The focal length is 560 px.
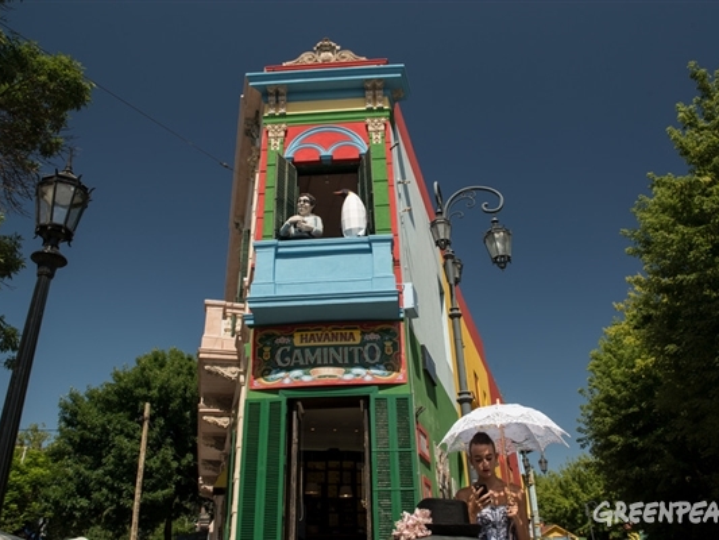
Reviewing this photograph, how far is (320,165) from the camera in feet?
35.9

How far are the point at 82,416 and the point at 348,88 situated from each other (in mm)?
19220

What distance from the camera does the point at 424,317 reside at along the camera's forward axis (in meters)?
12.4

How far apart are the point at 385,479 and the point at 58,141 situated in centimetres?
662

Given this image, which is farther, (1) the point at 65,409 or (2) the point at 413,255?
(1) the point at 65,409

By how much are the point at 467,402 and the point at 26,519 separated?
118 ft

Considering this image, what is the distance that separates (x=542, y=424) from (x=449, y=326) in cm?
1113

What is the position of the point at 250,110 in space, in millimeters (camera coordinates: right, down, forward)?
(-2389, -3496, 12228)

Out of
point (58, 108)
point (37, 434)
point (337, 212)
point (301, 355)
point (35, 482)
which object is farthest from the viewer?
point (37, 434)

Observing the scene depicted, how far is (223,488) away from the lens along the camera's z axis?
1318 cm

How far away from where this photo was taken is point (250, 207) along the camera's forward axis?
1279 centimetres

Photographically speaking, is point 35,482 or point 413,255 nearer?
point 413,255

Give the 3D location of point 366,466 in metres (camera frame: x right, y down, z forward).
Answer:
(0.10, 2.98, 8.48)

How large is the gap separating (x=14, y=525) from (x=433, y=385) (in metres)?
32.7

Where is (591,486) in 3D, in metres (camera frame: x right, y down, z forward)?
(16.54, 15.43, 39.53)

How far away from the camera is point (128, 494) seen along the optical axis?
22.0 m

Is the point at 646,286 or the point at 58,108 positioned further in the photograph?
the point at 646,286

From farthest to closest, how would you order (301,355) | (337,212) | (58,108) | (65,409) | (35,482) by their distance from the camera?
(35,482) > (65,409) > (337,212) > (301,355) > (58,108)

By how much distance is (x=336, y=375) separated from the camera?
891cm

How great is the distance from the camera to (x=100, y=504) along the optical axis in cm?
2175

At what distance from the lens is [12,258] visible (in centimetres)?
784

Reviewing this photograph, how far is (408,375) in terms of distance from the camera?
29.1 feet

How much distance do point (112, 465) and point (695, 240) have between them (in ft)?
71.0
